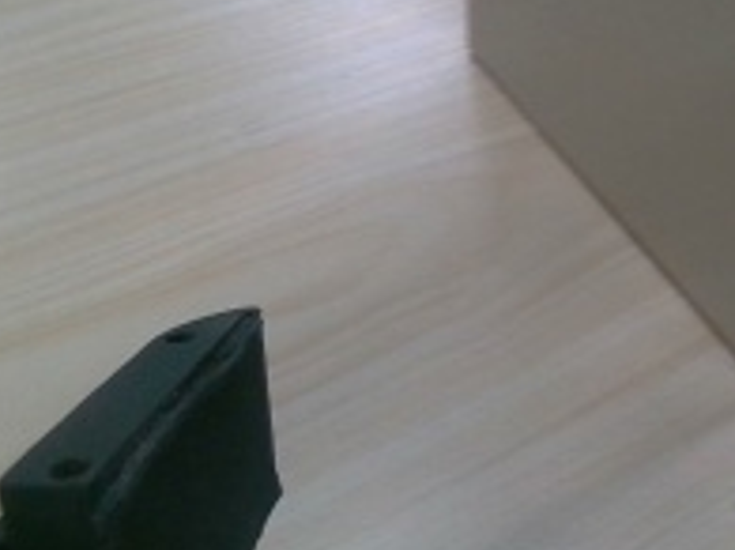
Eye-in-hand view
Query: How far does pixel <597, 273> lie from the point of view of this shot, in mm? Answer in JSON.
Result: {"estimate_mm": 174}
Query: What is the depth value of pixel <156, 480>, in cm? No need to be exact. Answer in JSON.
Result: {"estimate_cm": 7}
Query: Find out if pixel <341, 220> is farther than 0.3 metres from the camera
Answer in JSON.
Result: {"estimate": false}
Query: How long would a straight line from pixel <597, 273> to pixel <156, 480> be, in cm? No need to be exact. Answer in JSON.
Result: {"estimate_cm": 12}
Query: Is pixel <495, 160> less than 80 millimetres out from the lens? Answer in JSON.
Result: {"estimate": false}
